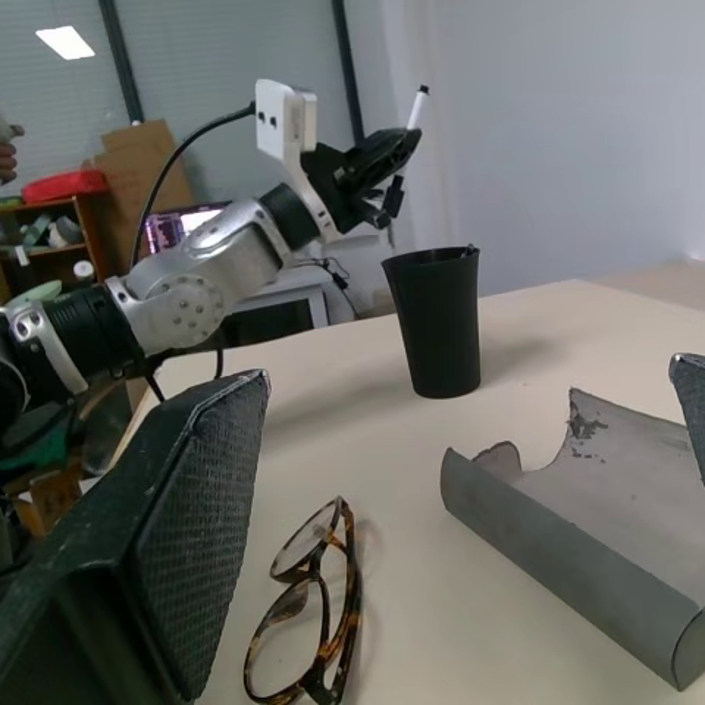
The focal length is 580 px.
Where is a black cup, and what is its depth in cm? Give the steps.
Location: (447, 373)
Opposite edges: (430, 249), (446, 397)
Size in pixels = √((446 - 430)² + (397 - 249)²) = 149 px
Real size ≈ 13.2 cm
Depth = focal length · real size / size in pixels = 580 · 13.2 / 149 = 51.4 cm
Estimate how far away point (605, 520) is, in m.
0.290
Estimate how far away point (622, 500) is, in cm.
30.3
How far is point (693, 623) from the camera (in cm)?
19.4
